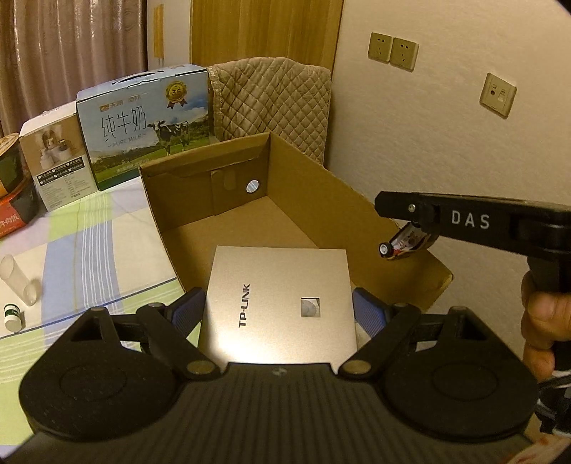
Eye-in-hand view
Where along the depth axis is the spot at column 265, row 287, counting from the camera? Report lengths in cm. Answer: 15.0 cm
From this vantage point, how far off is the spot at column 73, row 166? Report lengths in cm. Answer: 40.0 cm
Say the depth of the spot at column 172, row 400. Report lengths in cm. Answer: 4.7 cm
Need to know how much deeper the spot at column 433, row 105 is than the spot at column 89, row 185. Report lengths in cm. Answer: 13.8 cm
If I'm looking through this camera, how far away is the spot at column 309, row 70? Report lengths in cm. Answer: 70.9 cm
